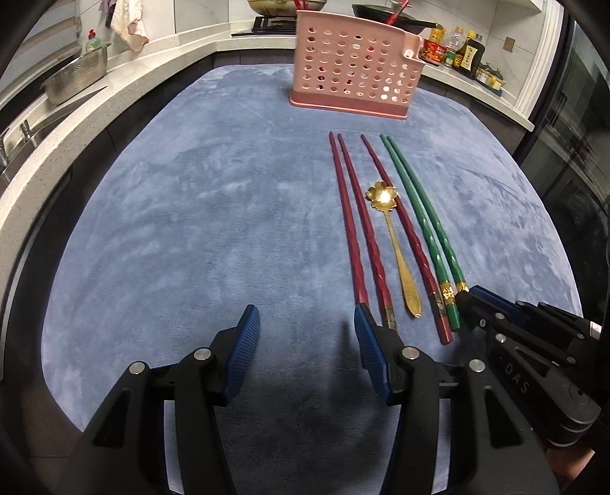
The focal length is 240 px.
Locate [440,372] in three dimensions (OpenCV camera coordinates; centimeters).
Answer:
(5.0, 4.7, 6.8)

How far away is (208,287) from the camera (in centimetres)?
14.6

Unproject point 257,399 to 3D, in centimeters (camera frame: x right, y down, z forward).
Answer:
(-2.8, 8.8, 11.3)

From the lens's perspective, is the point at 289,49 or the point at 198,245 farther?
the point at 289,49

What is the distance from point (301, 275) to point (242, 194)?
8.9 centimetres

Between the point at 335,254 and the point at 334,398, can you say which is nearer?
the point at 334,398

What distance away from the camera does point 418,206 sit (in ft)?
0.652

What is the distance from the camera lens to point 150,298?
0.447 ft

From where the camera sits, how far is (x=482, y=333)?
14.0 cm

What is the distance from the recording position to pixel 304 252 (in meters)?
0.166

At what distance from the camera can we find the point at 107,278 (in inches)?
5.44

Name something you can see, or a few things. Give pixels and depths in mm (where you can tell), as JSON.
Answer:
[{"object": "holder", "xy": [355, 64], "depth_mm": 234}, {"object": "red chopsticks", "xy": [351, 237], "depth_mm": 174}, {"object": "steel colander", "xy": [72, 75]}]

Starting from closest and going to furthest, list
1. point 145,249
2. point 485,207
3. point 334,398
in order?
point 334,398
point 145,249
point 485,207

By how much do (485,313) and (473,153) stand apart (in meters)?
0.304

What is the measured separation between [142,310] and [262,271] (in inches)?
3.69

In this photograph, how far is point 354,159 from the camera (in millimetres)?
230

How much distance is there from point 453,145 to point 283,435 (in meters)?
0.409

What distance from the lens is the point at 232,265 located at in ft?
0.512
